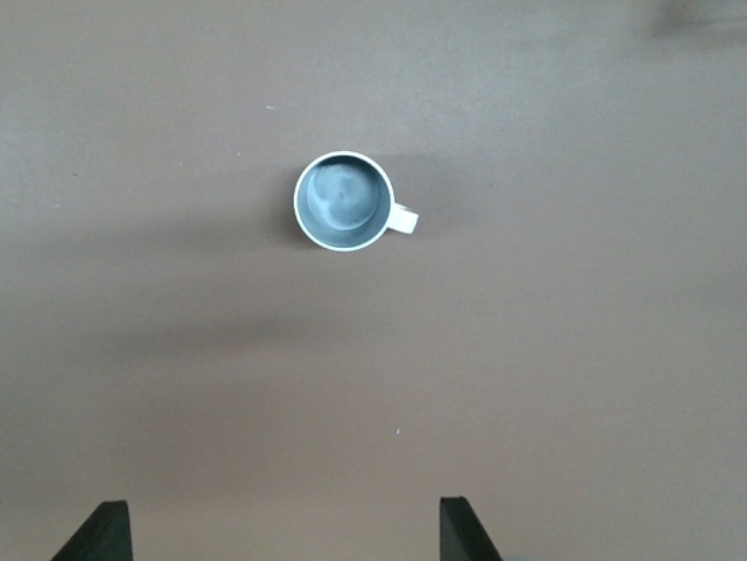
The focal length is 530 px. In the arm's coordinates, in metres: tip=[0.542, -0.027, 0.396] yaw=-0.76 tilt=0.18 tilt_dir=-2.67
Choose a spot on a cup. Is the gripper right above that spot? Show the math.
Cup: at (347, 207)
Where the gripper would land: (330, 266)
Gap right in the image ≈ 0.017 m
Gap up in the image ≈ 0.059 m
Image right, in the arm's axes = (cos(yaw), sin(yaw)) = (cos(-0.76), sin(-0.76)) = (0.725, -0.689)
Image up, in the arm's axes = (-sin(yaw), cos(yaw)) = (0.689, 0.725)
Move = gap right × image right + gap up × image up = 0.017 × (0.725, -0.689) + 0.059 × (0.689, 0.725) = (0.053, 0.031) m
Target = tip + move = (0.542, -0.027) + (0.053, 0.031) = (0.595, 0.004) m
Distance to move = √(0.053² + 0.031²) = 0.061 m
Lined up (within 0.02 m)? 0.061 ≥ 0.02, so no
